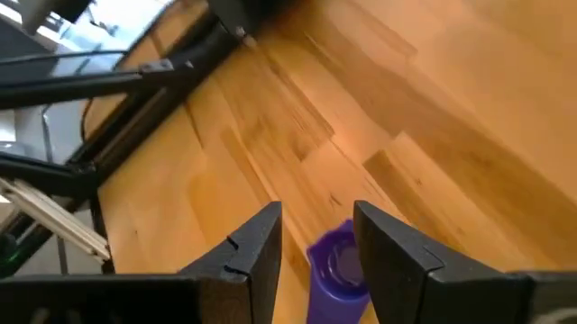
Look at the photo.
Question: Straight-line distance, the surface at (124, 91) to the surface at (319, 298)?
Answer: Looks like 11.8 inches.

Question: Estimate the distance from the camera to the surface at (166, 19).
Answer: The depth is 17.9 inches.

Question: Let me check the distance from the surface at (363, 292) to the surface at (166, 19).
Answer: My estimate is 18.7 inches.

